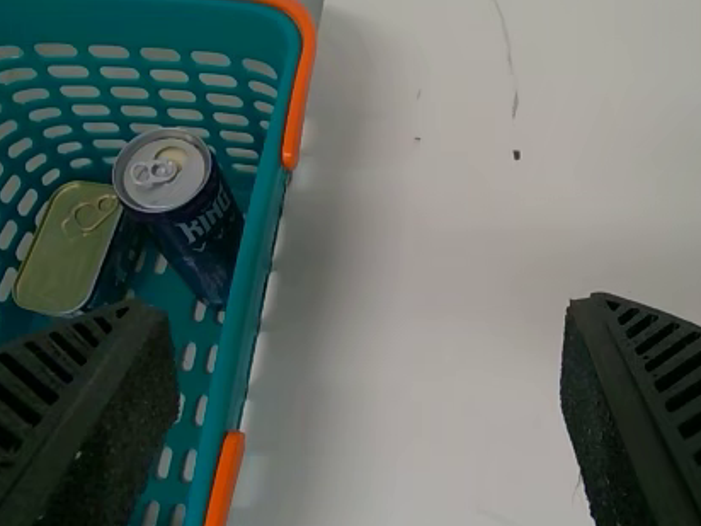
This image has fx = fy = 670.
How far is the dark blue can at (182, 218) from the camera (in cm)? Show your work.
True size ≈ 4.9 cm
Edges: (158, 239), (225, 183)
Size in pixels = sqrt((225 - 158)^2 + (239 - 183)^2) = 87 px
Distance from the camera = focal length * true size / size in pixels = 670 * 4.9 / 87 = 37.7 cm
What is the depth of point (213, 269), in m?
0.424
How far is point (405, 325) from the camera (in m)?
0.342
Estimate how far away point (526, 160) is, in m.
0.382
